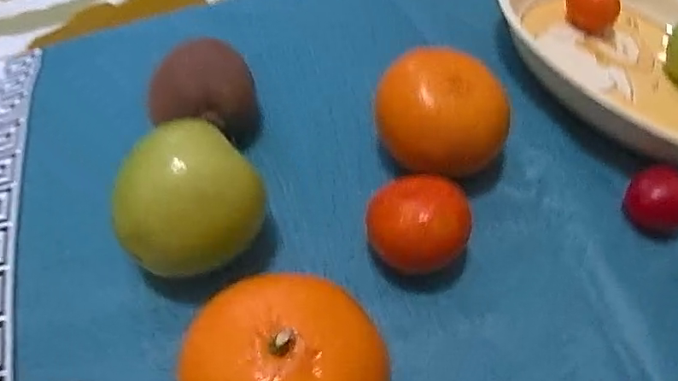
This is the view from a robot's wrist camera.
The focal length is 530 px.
If this photo were flipped left-to-right, would the kiwi appear to the left or right of the small mandarin at (418, 223)?
Right
Would cropping away the left half of the photo leave the kiwi in it?
No
In image coordinates where y increases downward, which object has the smaller y value: the small mandarin at (418, 223) or the large orange at (284, 375)?
The small mandarin
Suppose a fan blew on the green apple from the side that faces away from the centre of the picture. Which way would it get pushed, right or left?
Right
If the small mandarin at (418, 223) slides right in the image, does the sideways gap between it and the green apple get smaller?
No
